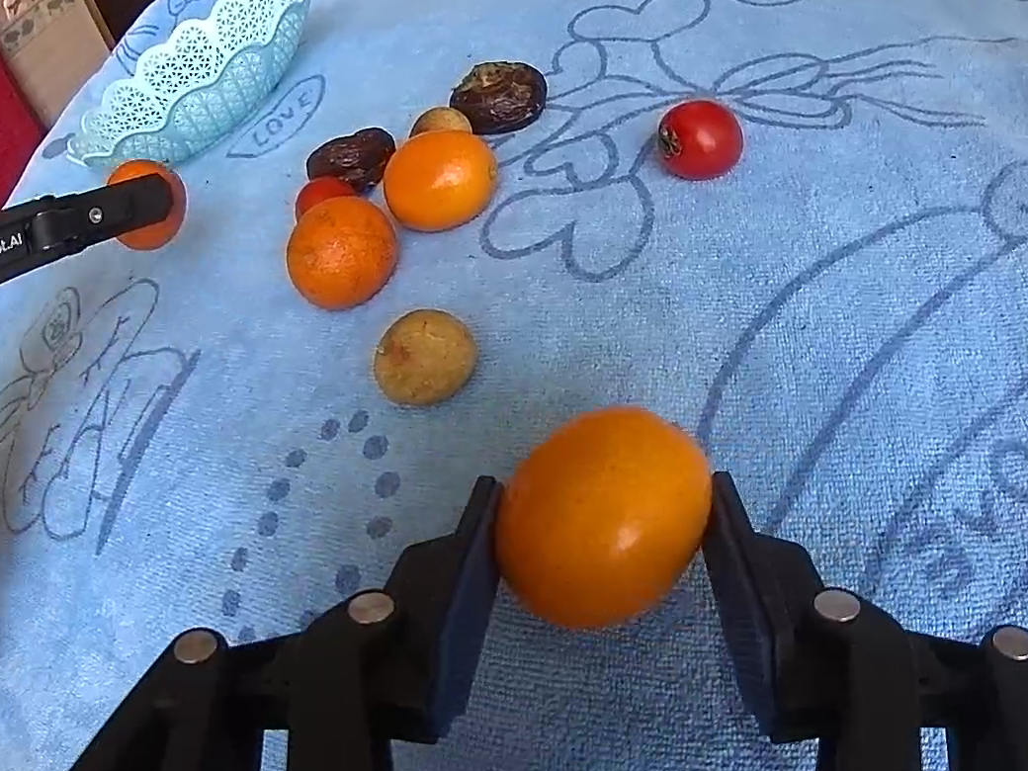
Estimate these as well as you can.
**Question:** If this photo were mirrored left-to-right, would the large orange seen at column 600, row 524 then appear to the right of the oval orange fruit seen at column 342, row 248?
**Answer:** no

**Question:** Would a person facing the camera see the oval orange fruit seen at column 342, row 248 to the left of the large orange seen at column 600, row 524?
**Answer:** no

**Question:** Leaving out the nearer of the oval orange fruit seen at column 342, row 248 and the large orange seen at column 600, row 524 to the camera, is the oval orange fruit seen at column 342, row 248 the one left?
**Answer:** yes

